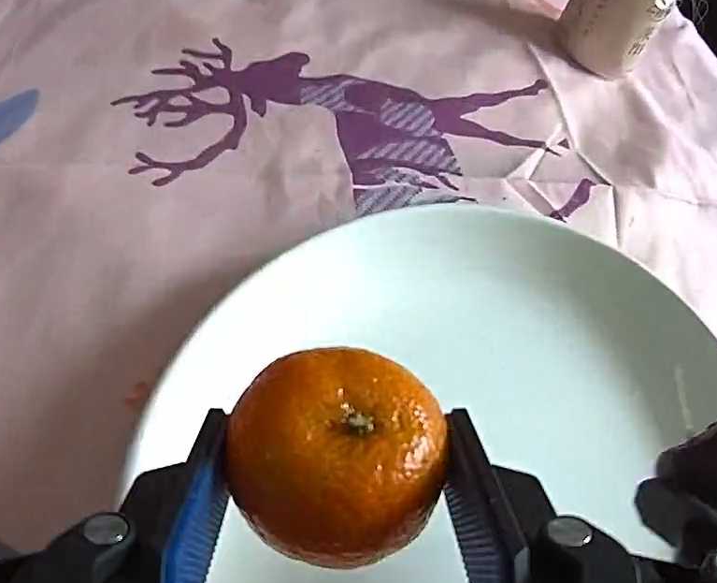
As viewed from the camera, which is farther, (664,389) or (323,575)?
(664,389)

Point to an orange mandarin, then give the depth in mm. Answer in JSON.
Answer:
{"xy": [336, 455], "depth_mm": 99}

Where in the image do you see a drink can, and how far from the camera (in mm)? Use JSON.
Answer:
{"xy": [620, 5], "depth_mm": 309}

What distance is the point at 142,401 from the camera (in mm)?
187

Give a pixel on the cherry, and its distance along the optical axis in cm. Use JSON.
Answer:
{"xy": [705, 455], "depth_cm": 13.8}

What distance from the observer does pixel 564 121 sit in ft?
1.030

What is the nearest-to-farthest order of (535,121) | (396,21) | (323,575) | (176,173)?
(323,575), (176,173), (535,121), (396,21)

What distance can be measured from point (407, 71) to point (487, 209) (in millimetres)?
127

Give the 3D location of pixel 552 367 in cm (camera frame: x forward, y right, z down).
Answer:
(22.4, 7.9, 3.1)

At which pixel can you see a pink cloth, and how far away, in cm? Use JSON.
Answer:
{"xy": [55, 167], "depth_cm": 22.5}

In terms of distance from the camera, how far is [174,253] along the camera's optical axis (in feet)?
0.709

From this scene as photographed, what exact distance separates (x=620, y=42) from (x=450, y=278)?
238mm

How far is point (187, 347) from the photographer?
169mm

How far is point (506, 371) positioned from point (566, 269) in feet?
0.165

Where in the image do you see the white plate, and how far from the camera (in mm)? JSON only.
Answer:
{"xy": [569, 317], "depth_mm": 230}

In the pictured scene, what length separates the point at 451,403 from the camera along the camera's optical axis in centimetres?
20.9

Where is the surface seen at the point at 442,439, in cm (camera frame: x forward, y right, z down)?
(10.9, 1.6, 2.9)

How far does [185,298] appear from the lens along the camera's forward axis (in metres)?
0.208

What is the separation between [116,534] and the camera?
0.074 m

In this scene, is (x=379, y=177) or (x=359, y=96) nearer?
(x=379, y=177)

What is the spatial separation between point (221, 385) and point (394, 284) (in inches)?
2.93

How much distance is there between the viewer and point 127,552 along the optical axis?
0.073 metres
